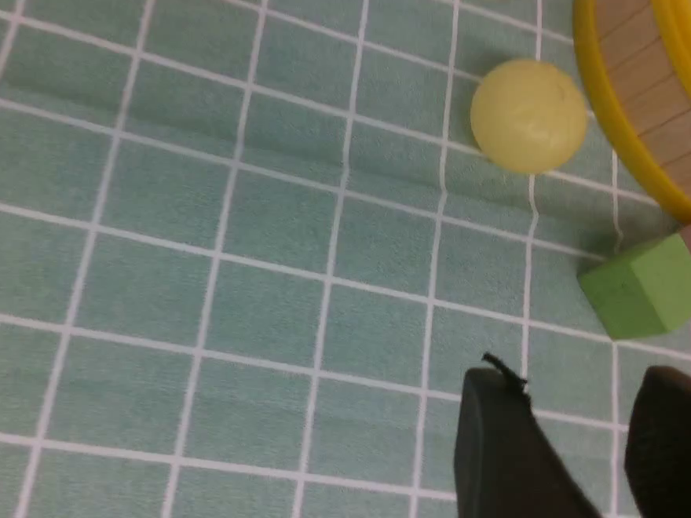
What's the actual width across the yellow bun located at (527, 108)? Answer in a sentence.
A grasp on the yellow bun located at (527, 108) requires a jaw opening of about 0.052 m.

